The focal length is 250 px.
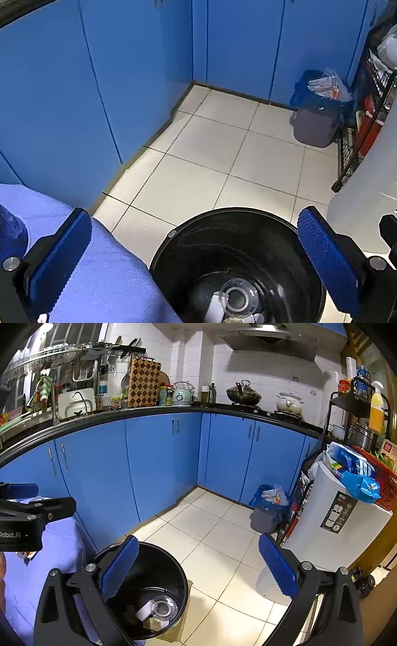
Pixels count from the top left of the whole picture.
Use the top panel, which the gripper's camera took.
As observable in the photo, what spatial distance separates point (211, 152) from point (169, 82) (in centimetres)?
37.9

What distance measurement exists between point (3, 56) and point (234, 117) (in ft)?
3.54

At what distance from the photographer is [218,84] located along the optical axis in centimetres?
138.6

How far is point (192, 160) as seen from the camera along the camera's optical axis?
108.6 cm

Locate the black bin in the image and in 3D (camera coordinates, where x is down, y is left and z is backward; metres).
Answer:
[238, 289], at (0.259, -0.080, -0.458)

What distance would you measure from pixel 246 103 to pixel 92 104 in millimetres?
889

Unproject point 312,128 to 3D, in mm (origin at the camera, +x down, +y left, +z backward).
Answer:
(-143, -527, -1066)

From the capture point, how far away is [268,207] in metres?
0.93

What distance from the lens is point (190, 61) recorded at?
50.90 inches

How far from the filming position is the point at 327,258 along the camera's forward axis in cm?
8.2

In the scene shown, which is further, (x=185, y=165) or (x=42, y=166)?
(x=185, y=165)

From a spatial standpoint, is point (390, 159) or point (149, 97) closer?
point (390, 159)

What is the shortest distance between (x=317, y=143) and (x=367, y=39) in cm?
54.9

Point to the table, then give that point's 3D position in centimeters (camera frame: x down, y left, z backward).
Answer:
(113, 309), at (13.3, 7.4, -18.7)

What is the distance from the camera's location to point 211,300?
0.44m

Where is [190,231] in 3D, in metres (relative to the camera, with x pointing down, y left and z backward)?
(0.094, 0.010, -0.327)

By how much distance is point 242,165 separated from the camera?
3.490 ft

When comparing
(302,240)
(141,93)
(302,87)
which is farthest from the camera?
(302,87)

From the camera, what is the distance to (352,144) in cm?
104.1
